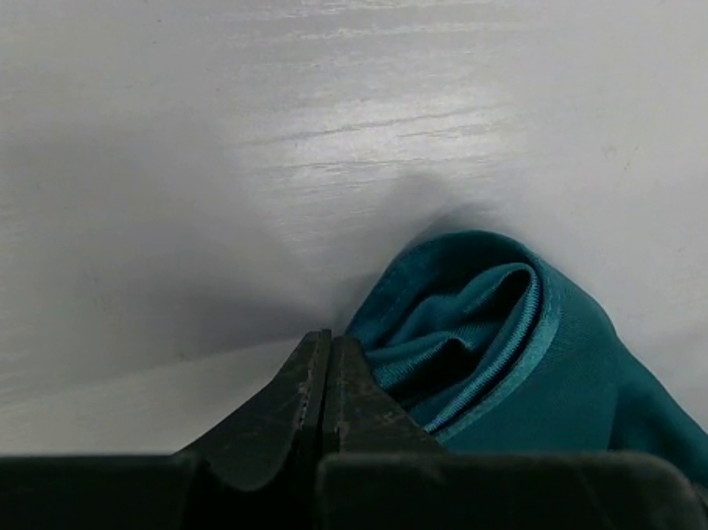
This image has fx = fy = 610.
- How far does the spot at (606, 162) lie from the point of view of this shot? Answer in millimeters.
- It's 164 mm away.
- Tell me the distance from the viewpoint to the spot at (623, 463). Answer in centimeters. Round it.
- Roughly 3 cm.
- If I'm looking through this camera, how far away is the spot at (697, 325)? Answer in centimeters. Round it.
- I'd estimate 23 cm.
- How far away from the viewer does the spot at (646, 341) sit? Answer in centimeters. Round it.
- About 22 cm from the camera.
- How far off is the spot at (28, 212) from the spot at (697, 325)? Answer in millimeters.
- Best guess: 222 mm.
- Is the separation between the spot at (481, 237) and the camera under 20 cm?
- Yes
